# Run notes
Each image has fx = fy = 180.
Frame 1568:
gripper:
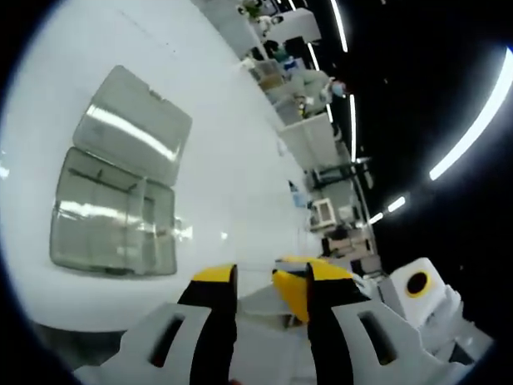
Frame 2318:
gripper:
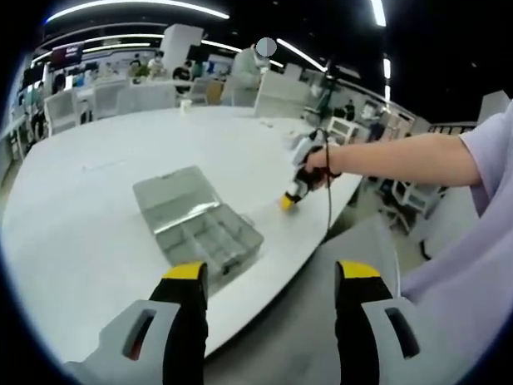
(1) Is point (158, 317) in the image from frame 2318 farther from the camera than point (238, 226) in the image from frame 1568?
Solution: No.
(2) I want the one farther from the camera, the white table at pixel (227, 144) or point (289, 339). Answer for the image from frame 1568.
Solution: The white table at pixel (227, 144).
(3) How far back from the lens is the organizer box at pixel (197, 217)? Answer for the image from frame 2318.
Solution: Approximately 12.7 inches.
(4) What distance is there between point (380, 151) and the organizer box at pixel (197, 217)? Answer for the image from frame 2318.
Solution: Approximately 14.0 inches.
